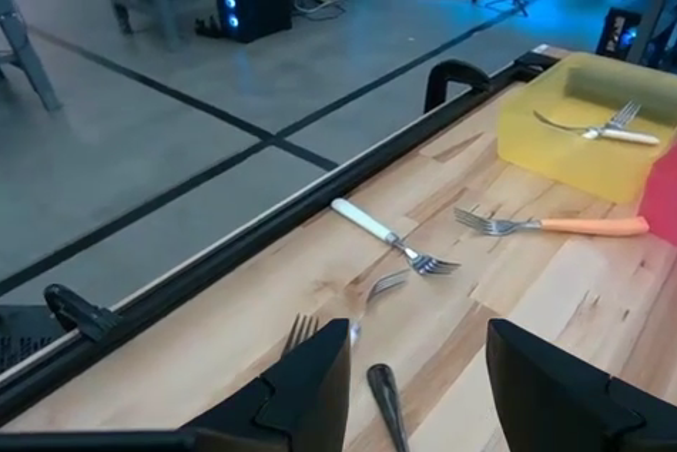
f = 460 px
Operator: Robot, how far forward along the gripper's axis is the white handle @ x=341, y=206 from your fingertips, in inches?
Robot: approx. 15.4 inches
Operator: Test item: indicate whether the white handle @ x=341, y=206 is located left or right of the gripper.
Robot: left
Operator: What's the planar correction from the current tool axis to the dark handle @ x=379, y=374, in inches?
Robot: left: 0.3 inches / down: 5.8 inches
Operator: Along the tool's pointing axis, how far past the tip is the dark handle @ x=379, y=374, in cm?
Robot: approx. 20.6 centimeters
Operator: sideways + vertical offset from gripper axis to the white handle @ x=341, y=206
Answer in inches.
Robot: left: 2.0 inches / down: 2.4 inches
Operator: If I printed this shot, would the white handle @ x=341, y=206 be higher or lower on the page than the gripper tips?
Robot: higher
